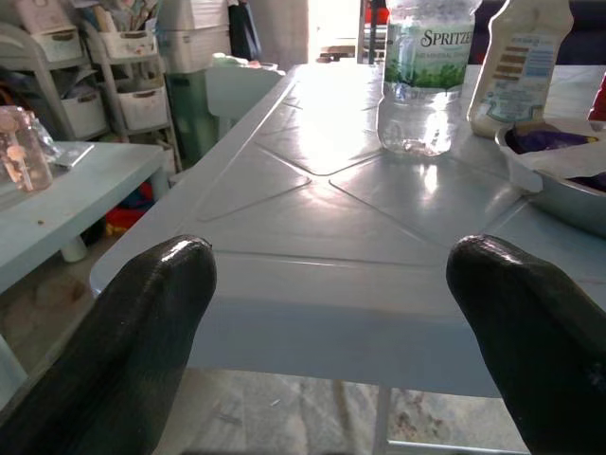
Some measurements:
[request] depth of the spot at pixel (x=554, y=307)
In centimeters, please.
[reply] 6.5
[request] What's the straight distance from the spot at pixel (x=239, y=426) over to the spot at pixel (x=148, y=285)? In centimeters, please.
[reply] 95.1
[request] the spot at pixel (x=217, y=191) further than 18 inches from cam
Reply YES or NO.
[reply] NO
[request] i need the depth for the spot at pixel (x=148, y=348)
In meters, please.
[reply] 0.065
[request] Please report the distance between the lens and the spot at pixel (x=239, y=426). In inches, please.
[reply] 35.3
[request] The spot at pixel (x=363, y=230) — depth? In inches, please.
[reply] 8.2
